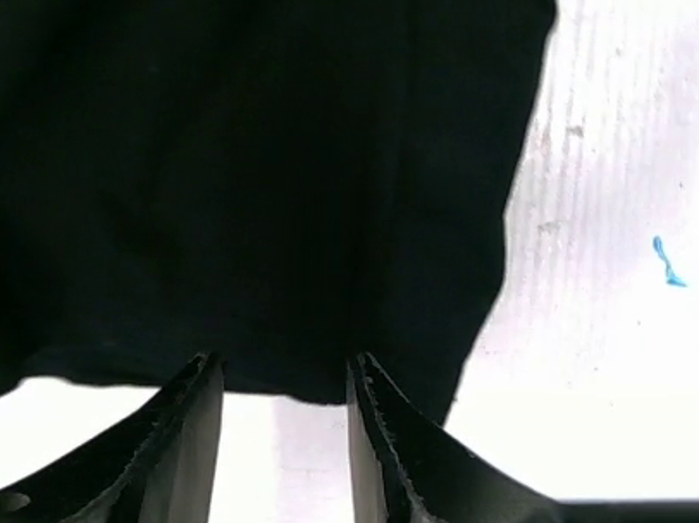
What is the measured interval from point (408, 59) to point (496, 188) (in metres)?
0.04

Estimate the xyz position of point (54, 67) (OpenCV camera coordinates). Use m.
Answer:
(-0.065, -0.042, 0.143)

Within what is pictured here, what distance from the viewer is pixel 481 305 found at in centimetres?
17.5

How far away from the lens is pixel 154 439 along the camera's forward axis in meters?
0.09

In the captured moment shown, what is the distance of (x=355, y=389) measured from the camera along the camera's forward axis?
0.388ft

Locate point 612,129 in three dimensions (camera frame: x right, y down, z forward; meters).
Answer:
(0.061, -0.031, 0.157)

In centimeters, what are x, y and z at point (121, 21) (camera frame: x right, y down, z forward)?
(-4.9, -5.2, 14.1)

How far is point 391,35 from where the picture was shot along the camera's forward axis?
0.473 feet

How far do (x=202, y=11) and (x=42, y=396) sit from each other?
0.12 metres

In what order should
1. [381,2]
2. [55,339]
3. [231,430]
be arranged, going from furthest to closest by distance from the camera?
[231,430]
[55,339]
[381,2]

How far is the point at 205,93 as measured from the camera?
0.491 feet

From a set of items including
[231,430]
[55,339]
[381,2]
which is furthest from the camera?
[231,430]

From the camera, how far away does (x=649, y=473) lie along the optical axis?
196mm

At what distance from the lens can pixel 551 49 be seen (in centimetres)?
15.0

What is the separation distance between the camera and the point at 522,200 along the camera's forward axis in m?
0.17

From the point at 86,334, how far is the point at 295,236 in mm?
60

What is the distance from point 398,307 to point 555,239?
0.04 meters

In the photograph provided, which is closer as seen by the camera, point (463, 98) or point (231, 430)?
point (463, 98)

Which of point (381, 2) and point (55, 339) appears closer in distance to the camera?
point (381, 2)

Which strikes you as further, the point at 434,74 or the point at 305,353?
the point at 305,353

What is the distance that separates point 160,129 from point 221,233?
0.092 feet

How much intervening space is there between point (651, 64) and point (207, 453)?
4.92 inches

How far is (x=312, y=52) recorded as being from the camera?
14.6cm
